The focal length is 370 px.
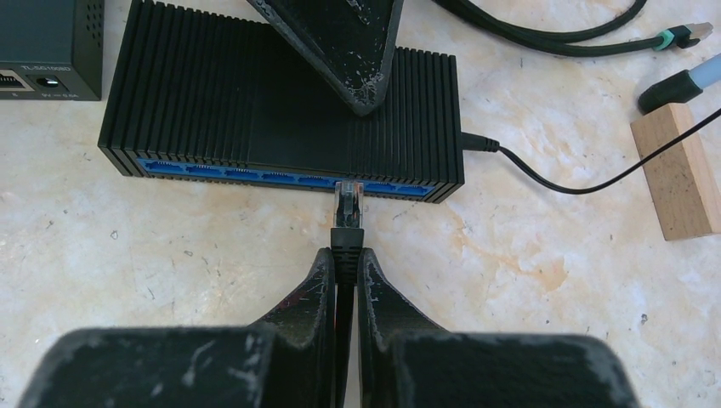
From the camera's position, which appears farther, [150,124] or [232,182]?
[232,182]

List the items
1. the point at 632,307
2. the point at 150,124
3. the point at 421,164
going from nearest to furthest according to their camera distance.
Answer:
the point at 150,124 → the point at 421,164 → the point at 632,307

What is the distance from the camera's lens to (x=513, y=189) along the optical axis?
19.4 cm

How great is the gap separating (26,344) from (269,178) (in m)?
0.102

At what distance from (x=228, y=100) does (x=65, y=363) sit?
125 millimetres

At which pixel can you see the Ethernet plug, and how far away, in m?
(349, 208), 0.148 m

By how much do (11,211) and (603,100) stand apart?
0.306 m

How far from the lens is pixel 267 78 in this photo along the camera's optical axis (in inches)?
5.84

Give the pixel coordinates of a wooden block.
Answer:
(676, 170)

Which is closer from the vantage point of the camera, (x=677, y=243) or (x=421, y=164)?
(x=421, y=164)

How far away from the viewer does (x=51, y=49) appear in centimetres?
13.3

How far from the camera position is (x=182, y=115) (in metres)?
0.136

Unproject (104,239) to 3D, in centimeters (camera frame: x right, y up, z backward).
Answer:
(-10.0, -1.3, -14.2)

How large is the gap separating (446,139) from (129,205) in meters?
0.134

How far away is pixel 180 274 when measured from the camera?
0.145 meters

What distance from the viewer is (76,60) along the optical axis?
0.136 meters

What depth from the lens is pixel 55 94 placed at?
14.8 centimetres

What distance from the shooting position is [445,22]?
0.704 ft

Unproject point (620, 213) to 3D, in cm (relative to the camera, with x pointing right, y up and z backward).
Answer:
(14.7, -0.4, -20.6)

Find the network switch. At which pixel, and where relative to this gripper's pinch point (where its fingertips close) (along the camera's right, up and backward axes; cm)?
[212,93], offset (-5.3, 6.4, 0.8)
